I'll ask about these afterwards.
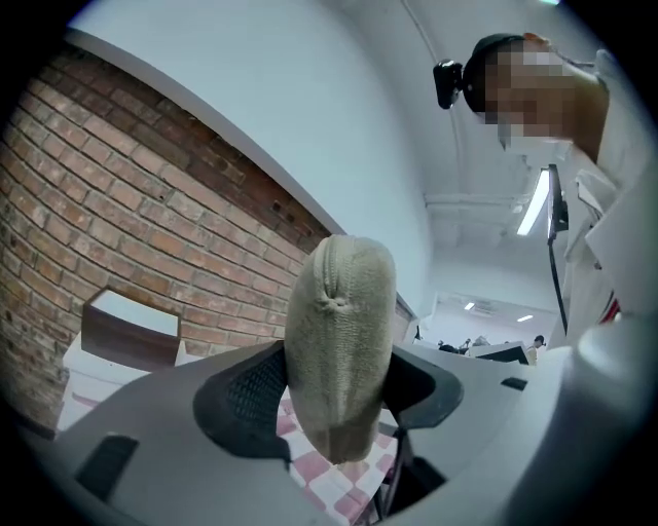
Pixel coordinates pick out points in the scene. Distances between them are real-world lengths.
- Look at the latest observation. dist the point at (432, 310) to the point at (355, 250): 138.1 inches
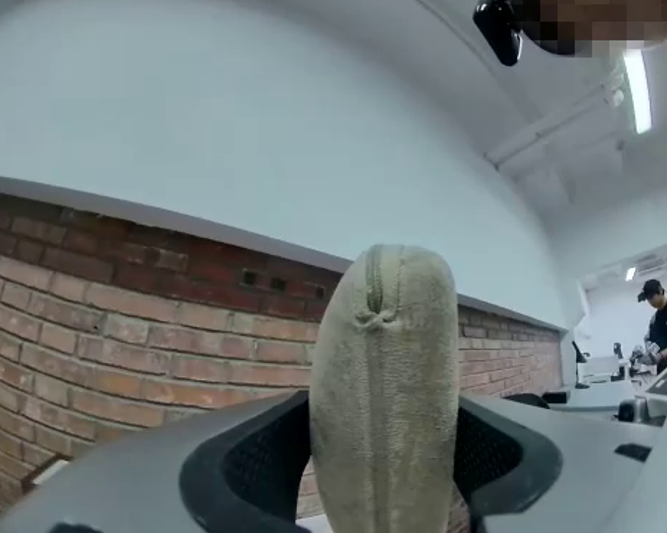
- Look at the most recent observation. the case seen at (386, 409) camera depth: 2.6 inches
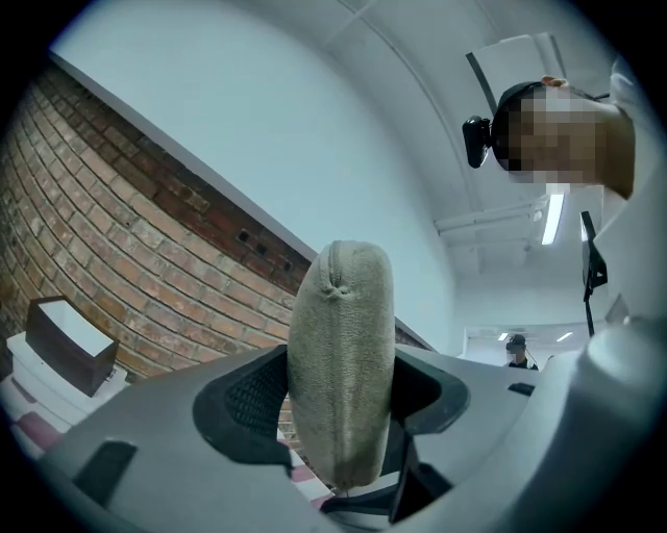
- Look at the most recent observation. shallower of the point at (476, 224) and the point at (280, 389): The point at (280, 389)
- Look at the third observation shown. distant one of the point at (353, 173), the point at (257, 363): The point at (353, 173)
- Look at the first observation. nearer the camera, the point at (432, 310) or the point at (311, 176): The point at (311, 176)
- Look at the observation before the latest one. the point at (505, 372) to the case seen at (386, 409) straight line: 53.7 inches
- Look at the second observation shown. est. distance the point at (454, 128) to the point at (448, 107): 8.9 inches
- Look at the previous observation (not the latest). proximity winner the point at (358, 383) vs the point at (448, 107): The point at (358, 383)
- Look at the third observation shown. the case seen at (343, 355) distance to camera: 2.9 inches
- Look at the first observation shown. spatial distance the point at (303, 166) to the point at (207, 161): 12.3 inches
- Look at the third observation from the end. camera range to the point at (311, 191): 19.8 inches
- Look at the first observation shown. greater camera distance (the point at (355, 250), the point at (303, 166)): The point at (303, 166)
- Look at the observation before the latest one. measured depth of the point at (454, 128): 49.3 inches
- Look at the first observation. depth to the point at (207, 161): 13.9 inches
